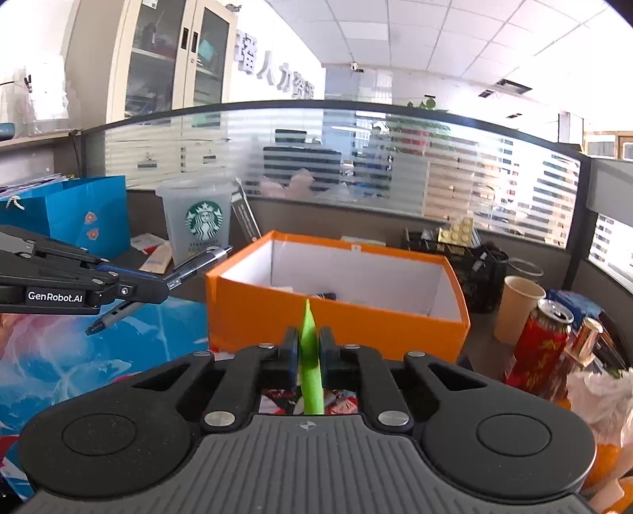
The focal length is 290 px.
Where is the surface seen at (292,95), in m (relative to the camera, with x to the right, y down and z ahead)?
(-0.161, -2.076, 3.260)

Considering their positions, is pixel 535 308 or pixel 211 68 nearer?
pixel 535 308

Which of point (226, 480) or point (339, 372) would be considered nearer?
point (226, 480)

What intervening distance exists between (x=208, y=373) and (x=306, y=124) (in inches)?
22.51

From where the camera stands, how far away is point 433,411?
0.061m

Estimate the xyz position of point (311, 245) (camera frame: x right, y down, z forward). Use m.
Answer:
(0.011, -0.027, 0.466)

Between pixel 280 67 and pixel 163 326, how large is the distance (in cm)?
326.2

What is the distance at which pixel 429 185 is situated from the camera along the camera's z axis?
1.724 ft

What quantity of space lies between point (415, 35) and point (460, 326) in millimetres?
3755

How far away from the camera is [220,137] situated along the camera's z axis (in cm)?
61.9

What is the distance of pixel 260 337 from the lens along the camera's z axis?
12.29 inches

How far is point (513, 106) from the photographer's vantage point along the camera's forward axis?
368.9 centimetres

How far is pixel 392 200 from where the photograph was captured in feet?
1.830

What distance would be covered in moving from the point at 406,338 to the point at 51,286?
0.903 ft

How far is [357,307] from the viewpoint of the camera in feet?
0.874

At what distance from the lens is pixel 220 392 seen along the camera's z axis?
66mm

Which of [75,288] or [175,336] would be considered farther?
[175,336]

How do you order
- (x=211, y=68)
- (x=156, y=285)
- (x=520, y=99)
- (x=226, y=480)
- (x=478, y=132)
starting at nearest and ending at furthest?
(x=226, y=480)
(x=156, y=285)
(x=478, y=132)
(x=211, y=68)
(x=520, y=99)

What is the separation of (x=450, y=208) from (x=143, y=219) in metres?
0.796

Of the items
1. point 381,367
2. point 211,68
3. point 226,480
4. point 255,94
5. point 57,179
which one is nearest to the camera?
point 226,480

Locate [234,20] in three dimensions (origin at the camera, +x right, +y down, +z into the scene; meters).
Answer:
(-0.397, -1.353, 1.202)

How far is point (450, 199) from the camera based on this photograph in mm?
521

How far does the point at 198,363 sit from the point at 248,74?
2.733m
